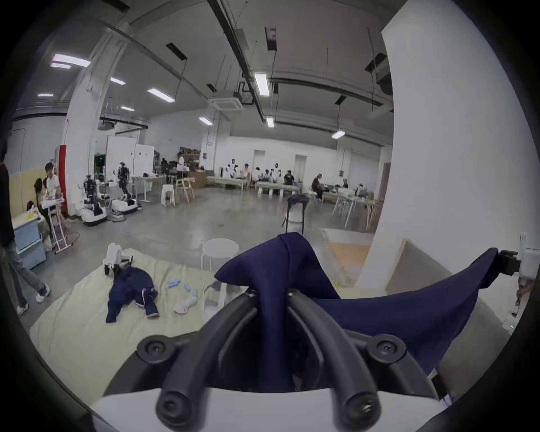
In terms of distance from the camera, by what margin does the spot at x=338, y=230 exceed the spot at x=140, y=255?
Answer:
approximately 2.59m
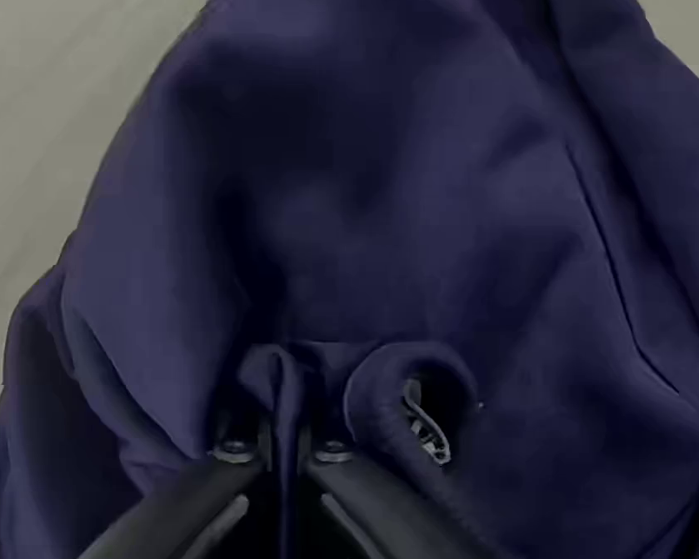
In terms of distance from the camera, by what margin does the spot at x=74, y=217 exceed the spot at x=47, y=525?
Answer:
approximately 0.06m
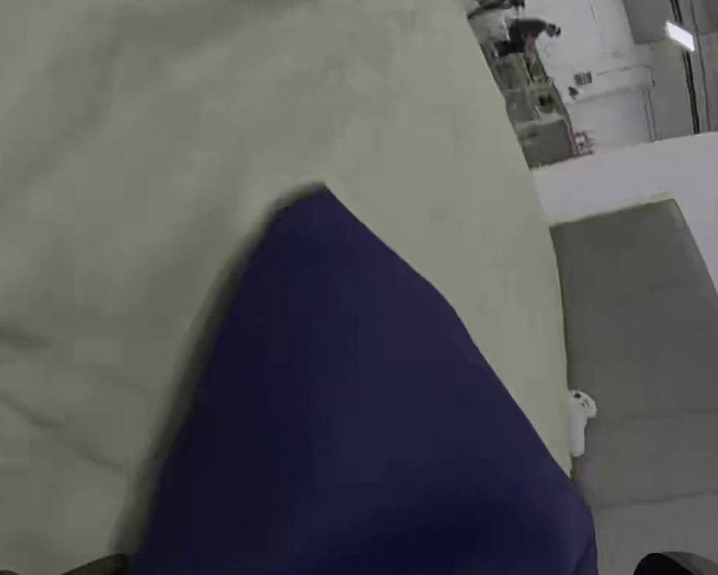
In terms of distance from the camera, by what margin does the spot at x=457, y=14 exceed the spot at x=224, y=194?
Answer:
approximately 0.35m
